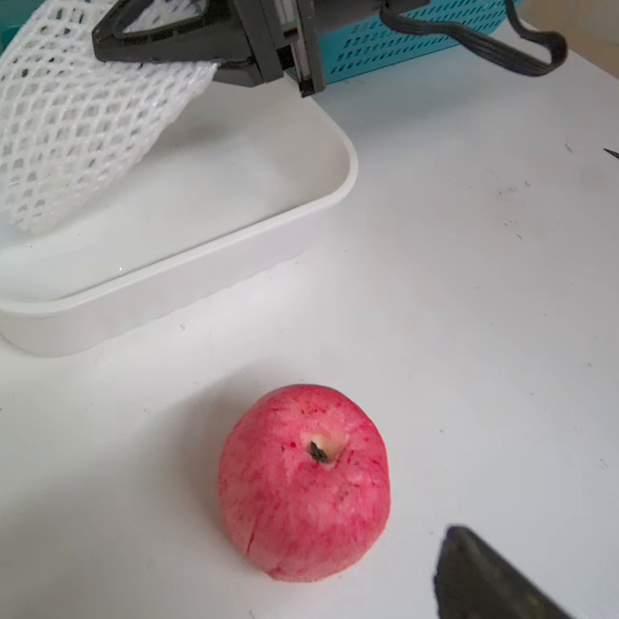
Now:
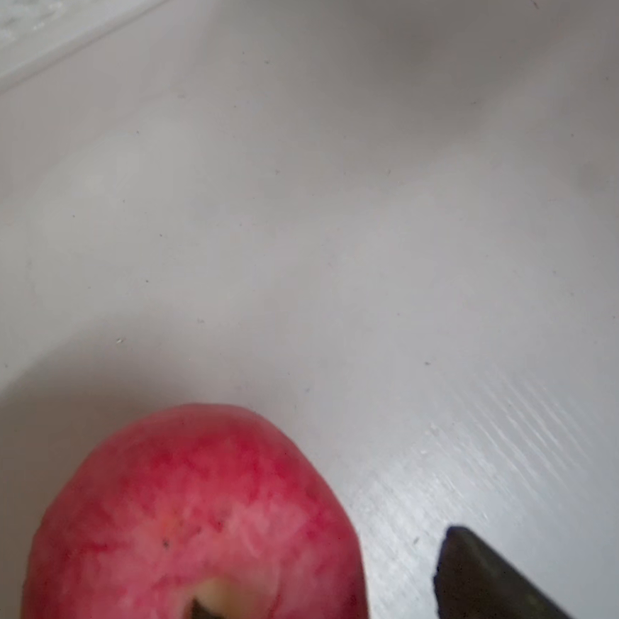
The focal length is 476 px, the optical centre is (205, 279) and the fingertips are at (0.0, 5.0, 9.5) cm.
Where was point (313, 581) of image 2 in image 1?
[363, 442]
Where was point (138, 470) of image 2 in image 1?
[290, 390]
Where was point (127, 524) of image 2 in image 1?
[287, 402]
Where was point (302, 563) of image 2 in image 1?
[358, 434]
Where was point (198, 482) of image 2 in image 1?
[316, 395]
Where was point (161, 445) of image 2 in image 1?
[298, 386]
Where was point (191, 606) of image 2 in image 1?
[311, 443]
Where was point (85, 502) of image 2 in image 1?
[267, 399]
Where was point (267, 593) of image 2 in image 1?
[343, 442]
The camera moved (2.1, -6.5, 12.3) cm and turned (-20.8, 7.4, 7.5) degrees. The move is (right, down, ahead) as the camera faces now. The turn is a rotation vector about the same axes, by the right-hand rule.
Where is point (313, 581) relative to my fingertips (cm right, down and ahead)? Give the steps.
Match in image 1: (363, 442)
Lens distortion: small
Corrected for the turn = (363, 442) rotated by (20.8, -7.4, -7.5) degrees = (299, 245)
Disparity in y = 245 − 581 = -336 px
Pixels from centre = 245 − 279 = -34 px
Depth = (focal length × move down − pixels from centre × move ahead) ÷ disparity = (476 × (-6.5) − (-34) × 12.3) ÷ (-336) = (-3094 − (-418.2)) ÷ (-336) = -2675.8 ÷ (-336) = 8.0 cm
Right of the camera ≈ 1.8 cm
Down from the camera ≈ 4.7 cm
Offset = (right, down, depth) − fingertips = (1.8, 4.7, 8.0) − (0.0, 5.0, 9.5) = (1.8, -0.3, -1.5) cm
Would closing now pinch that exact spot? yes
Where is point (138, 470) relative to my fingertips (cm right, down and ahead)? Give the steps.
Match in image 1: (290, 390)
Lens distortion: small
Corrected for the turn = (290, 390) rotated by (20.8, -7.4, -7.5) degrees = (229, 207)
Disparity in y = 207 − 470 = -263 px
Pixels from centre = 207 − 279 = -72 px
Depth = (focal length × move down − pixels from centre × move ahead) ÷ disparity = (476 × (-6.5) − (-72) × 12.3) ÷ (-263) = (-3094 − (-885.6)) ÷ (-263) = -2208.4 ÷ (-263) = 8.4 cm
Right of the camera ≈ -1.2 cm
Down from the camera ≈ 3.1 cm
Offset = (right, down, depth) − fingertips = (-1.2, 3.1, 8.4) − (0.0, 5.0, 9.5) = (-1.2, -1.9, -1.1) cm
Would closing now pinch that exact spot? no
